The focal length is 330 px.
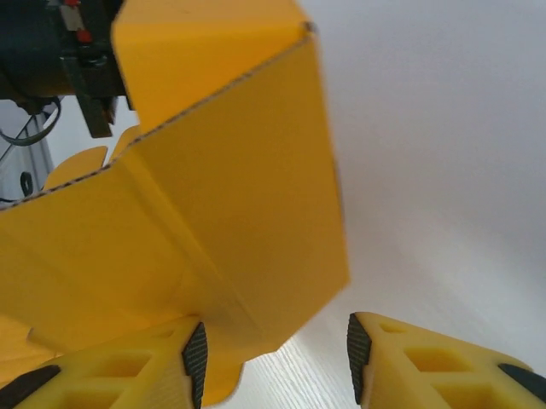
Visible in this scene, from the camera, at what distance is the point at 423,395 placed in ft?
0.179

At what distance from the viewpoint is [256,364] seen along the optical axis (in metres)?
0.249

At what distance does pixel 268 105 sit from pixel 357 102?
223 mm

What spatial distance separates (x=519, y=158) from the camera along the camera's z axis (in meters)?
0.200

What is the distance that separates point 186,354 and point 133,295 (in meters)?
0.020

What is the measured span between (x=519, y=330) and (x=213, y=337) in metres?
0.169

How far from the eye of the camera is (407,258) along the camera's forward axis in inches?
8.51

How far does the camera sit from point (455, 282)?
198mm

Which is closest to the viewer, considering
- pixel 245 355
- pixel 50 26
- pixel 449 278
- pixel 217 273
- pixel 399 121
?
pixel 217 273

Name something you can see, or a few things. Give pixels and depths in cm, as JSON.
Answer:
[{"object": "paper box", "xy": [230, 221], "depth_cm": 7.9}]

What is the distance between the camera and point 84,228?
6.7 centimetres

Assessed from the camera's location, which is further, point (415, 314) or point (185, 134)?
point (415, 314)

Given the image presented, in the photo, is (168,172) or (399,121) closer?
(168,172)

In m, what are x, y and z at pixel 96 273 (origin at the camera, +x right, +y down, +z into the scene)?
(-0.041, 0.016, 0.075)

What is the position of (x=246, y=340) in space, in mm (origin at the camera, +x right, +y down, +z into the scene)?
(-9, 45, 109)

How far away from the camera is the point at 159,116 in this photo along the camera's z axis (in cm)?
8.1

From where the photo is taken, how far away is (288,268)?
0.100 meters
